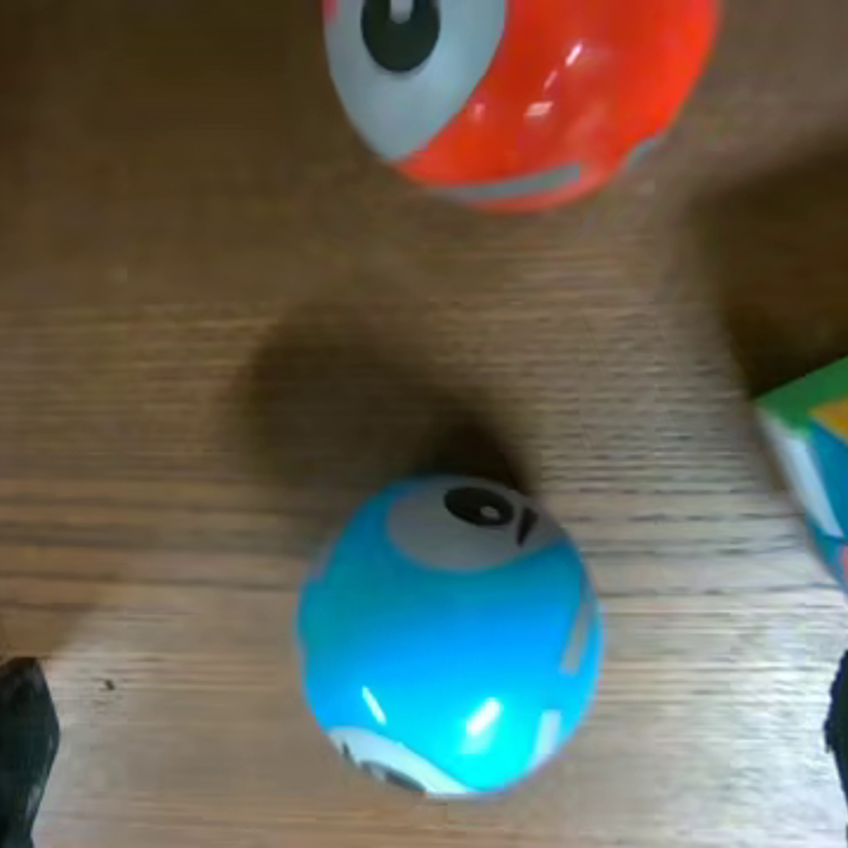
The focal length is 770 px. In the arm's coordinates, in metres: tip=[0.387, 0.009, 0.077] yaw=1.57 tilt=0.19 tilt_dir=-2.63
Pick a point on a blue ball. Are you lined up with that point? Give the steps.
Blue ball: pixel (446, 604)
Where the gripper would land: (442, 569)
Gap right in the image ≈ 0.001 m
Gap up in the image ≈ -0.005 m
Image right, in the arm's axes = (cos(yaw), sin(yaw)) = (cos(1.57), sin(1.57)) = (0.001, 1.000)
Image up, in the arm's axes = (-sin(yaw), cos(yaw)) = (-1.000, 0.001)
Move = gap right × image right + gap up × image up = 0.001 × (0.001, 1.000) + (-0.005) × (-1.000, 0.001) = (0.005, 0.001) m
Goal = tip + move = (0.387, 0.009) + (0.005, 0.001) = (0.392, 0.010) m
Length of the move = √(0.005² + 0.001²) = 0.005 m
Lined up (within 0.02 m)? 0.005 < 0.02, so yes
